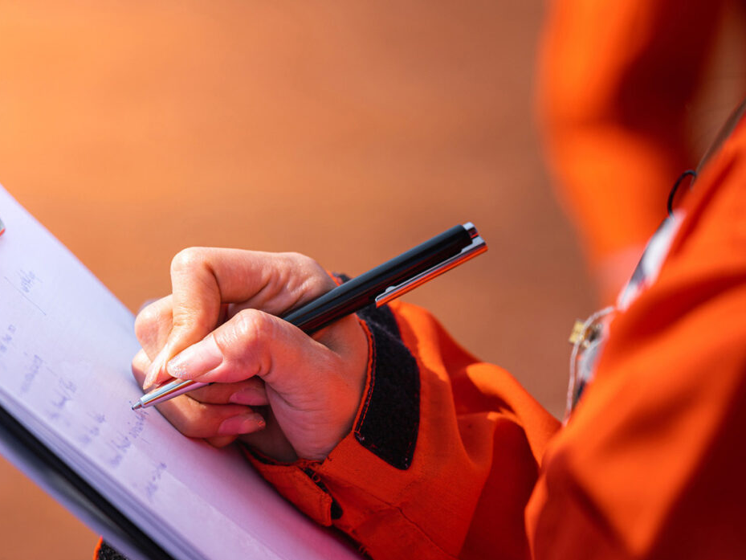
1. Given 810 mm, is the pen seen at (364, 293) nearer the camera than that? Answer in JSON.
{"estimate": true}
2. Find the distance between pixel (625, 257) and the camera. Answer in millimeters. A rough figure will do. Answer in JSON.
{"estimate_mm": 408}
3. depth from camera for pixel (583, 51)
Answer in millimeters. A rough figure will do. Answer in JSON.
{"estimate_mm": 386}
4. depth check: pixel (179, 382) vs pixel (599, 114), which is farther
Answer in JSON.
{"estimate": "pixel (599, 114)"}
